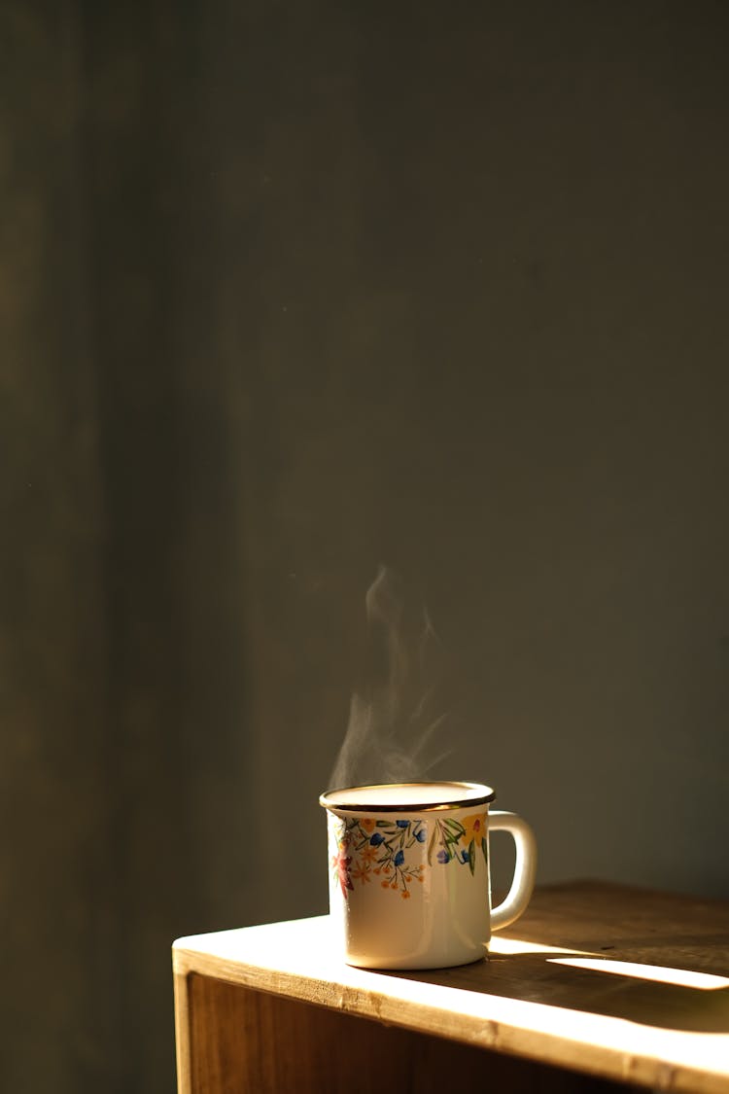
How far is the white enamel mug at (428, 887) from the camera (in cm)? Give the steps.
Endpoints: (328, 874), (536, 874)
True size ≈ 10.4 cm
Apparent size = 536 − 328 = 208 px
Focal length ≈ 2720 px
Depth = focal length × true size / apparent size = 2720 × 10.4 / 208 = 136.0 cm
